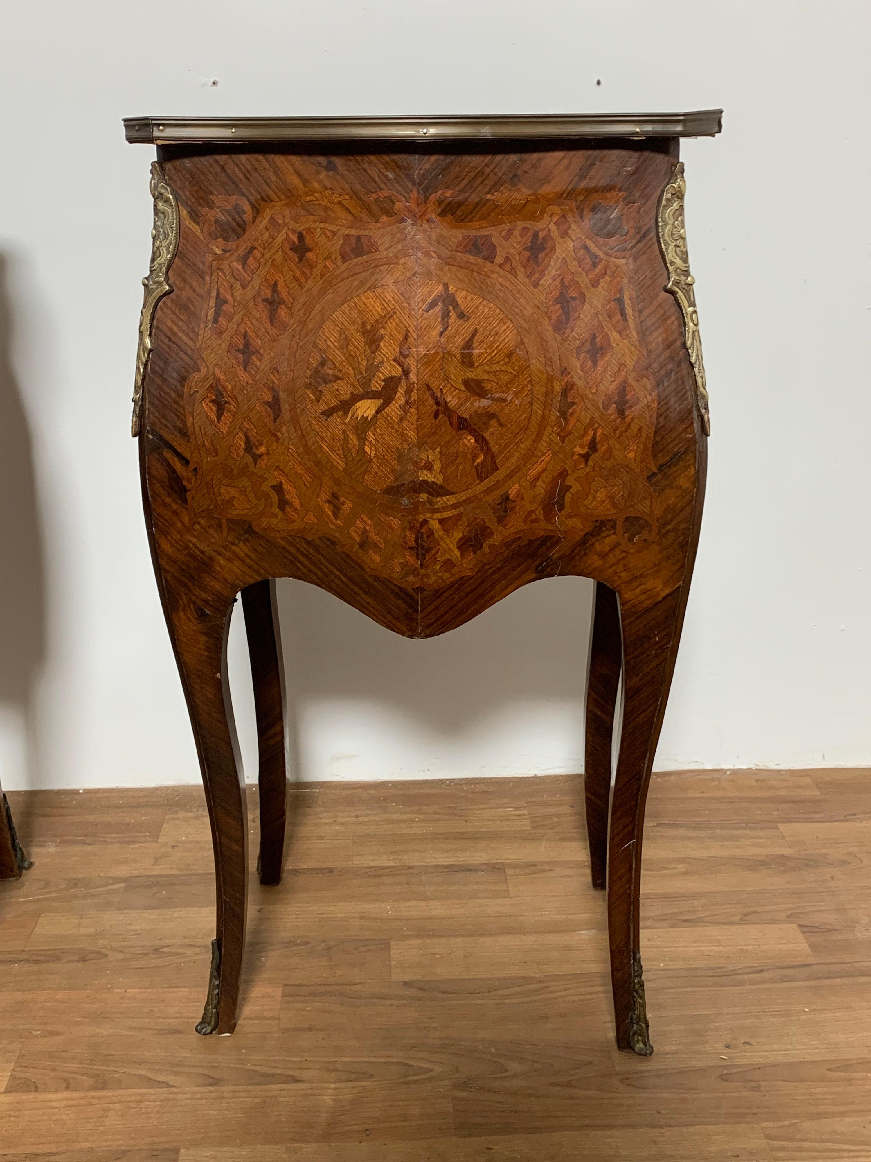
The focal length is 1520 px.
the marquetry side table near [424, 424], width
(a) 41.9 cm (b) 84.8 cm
a
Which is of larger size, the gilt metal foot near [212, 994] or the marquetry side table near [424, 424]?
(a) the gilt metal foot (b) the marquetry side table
b
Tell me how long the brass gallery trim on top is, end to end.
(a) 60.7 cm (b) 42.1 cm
b
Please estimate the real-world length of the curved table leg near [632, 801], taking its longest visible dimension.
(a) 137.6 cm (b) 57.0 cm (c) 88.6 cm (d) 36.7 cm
d
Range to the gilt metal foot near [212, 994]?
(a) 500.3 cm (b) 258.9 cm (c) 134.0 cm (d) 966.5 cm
c
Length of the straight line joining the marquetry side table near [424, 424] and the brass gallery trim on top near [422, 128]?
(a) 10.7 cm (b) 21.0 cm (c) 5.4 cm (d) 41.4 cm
b
